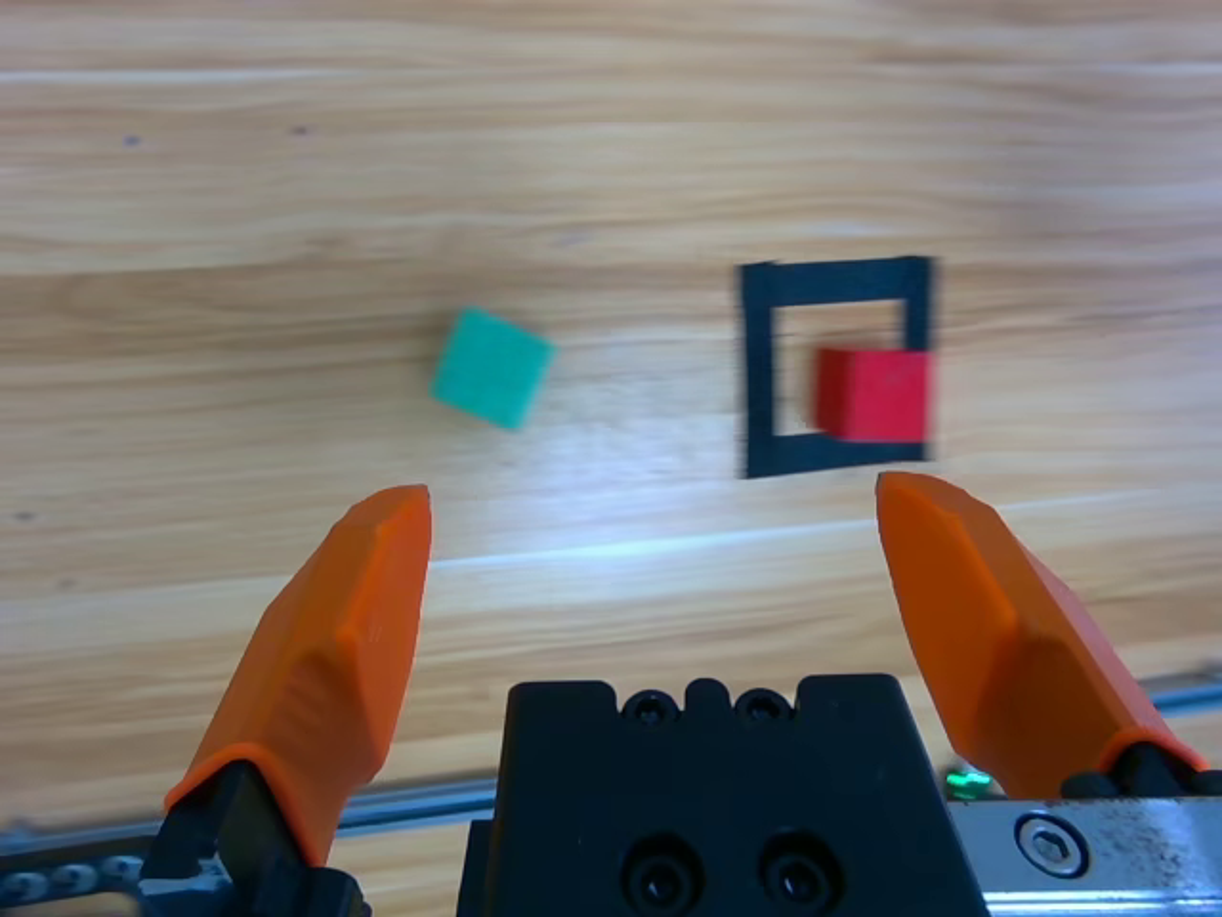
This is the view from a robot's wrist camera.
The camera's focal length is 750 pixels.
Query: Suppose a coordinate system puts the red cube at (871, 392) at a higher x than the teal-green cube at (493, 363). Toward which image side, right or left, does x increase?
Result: right
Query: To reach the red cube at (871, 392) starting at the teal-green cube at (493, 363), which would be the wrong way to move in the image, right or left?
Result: left
